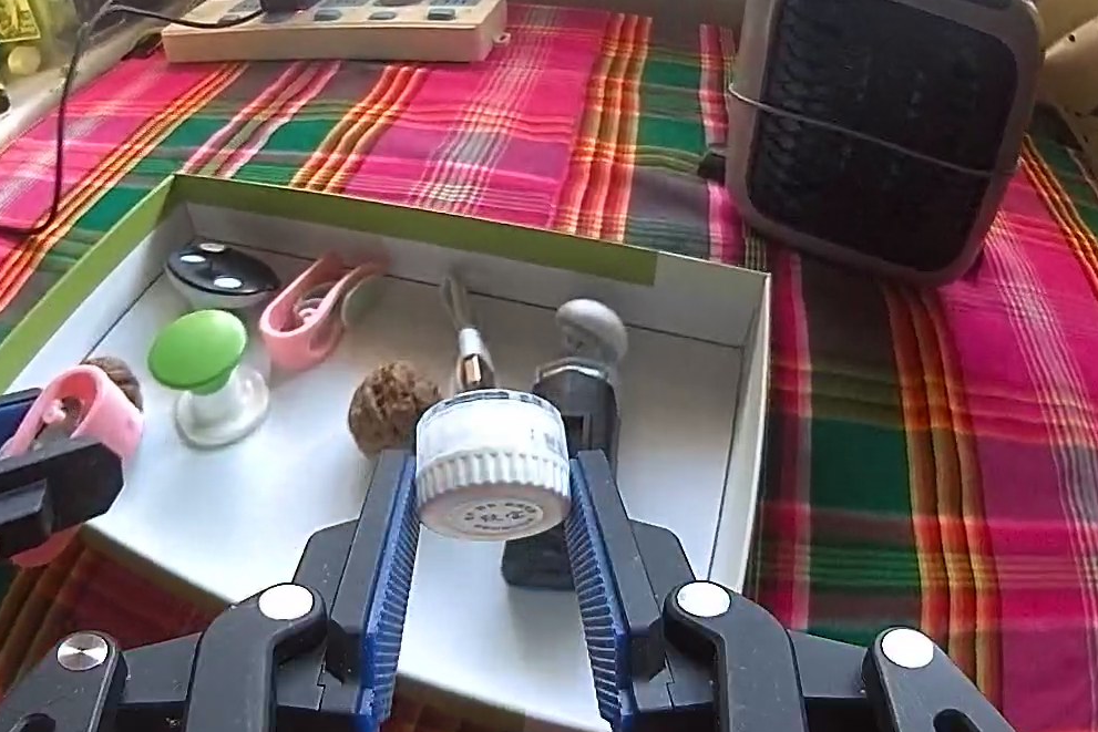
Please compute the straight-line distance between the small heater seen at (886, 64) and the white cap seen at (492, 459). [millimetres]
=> About 196 mm apart.
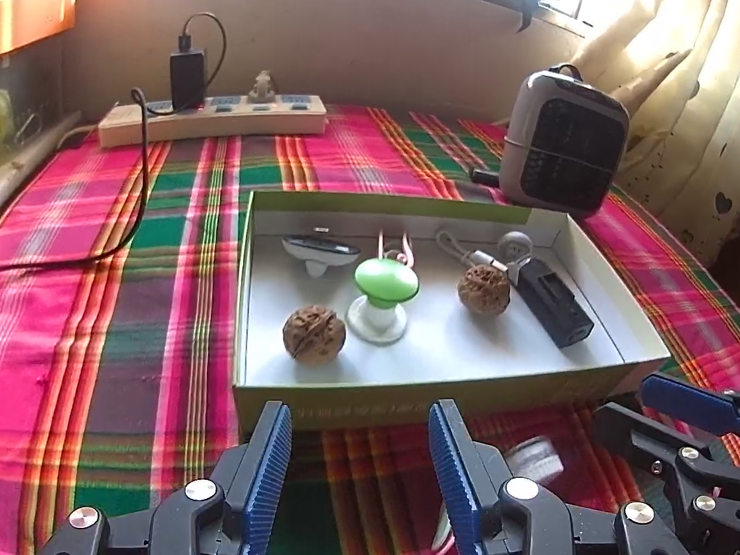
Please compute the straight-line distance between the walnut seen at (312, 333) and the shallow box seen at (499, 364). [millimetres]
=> About 106 mm apart.
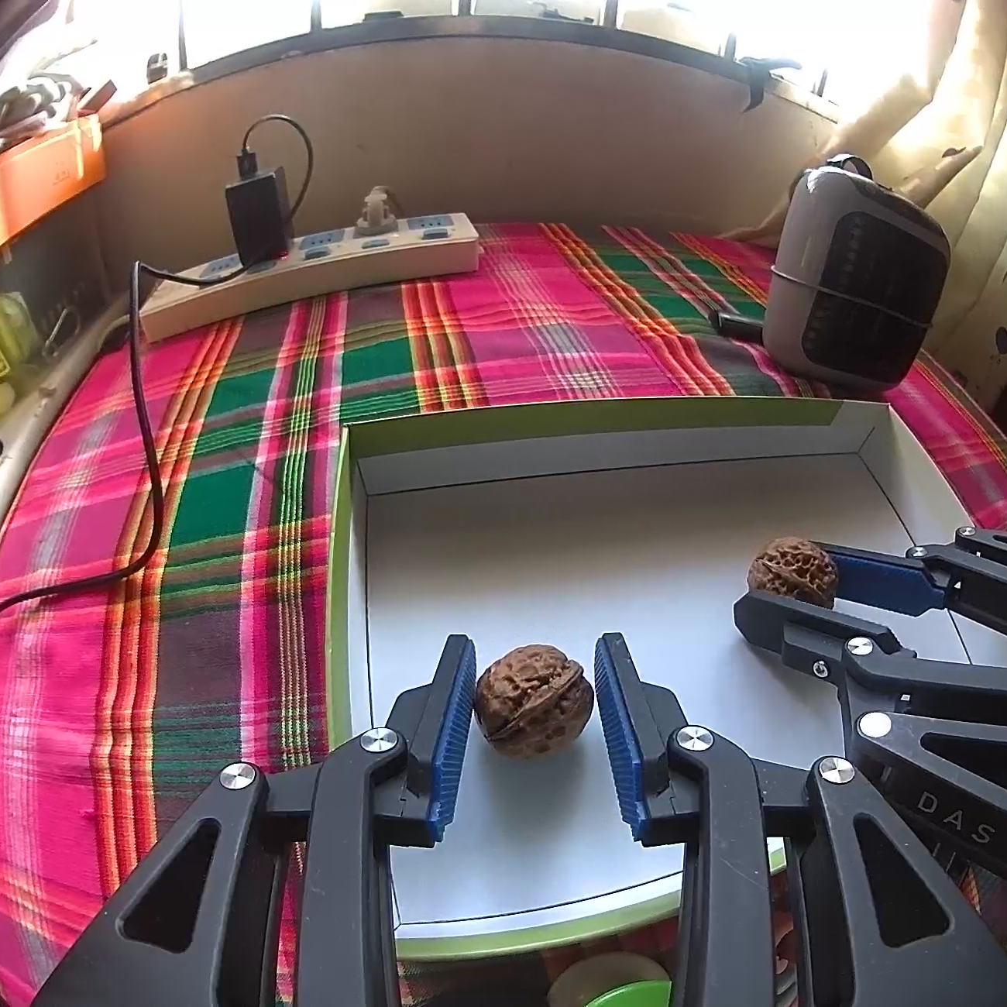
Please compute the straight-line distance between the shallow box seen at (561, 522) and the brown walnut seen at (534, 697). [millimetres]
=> About 74 mm apart.
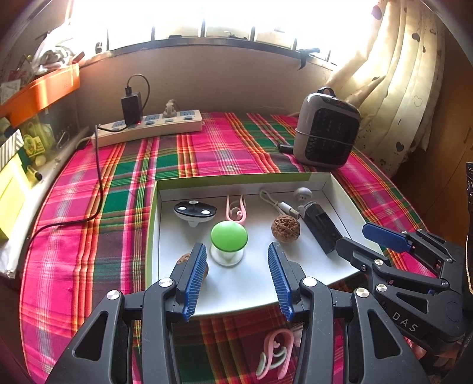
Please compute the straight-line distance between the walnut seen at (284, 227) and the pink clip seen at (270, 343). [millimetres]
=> About 113 mm apart.
